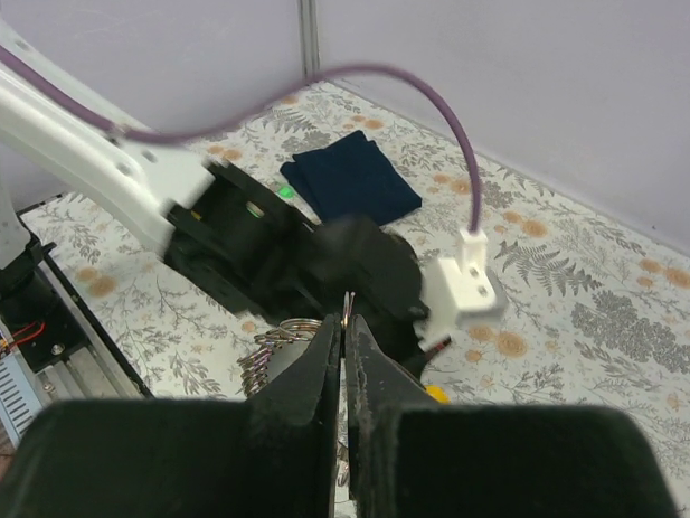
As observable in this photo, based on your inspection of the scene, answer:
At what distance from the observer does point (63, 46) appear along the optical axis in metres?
0.722

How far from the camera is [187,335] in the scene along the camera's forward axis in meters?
0.579

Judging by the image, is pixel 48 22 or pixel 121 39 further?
pixel 121 39

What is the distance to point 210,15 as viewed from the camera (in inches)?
34.22

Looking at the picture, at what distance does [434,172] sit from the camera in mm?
818

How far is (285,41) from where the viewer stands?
3.366 ft

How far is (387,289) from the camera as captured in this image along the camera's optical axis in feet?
0.878

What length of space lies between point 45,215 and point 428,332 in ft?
2.344

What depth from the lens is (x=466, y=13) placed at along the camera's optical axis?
2.477ft

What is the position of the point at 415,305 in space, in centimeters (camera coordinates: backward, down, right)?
(-27.7, 3.0, 4.5)

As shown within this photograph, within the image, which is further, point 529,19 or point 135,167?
point 529,19

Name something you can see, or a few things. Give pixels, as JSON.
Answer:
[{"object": "yellow tag", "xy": [433, 391]}]

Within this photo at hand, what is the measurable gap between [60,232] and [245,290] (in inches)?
23.13

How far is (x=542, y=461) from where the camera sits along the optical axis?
0.031 m

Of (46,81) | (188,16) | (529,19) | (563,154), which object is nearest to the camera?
(46,81)

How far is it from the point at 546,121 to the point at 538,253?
0.245 meters

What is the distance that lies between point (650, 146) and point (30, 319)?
36.07 inches

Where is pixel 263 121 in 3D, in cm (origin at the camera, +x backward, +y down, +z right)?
(-94.2, -29.4, -17.5)
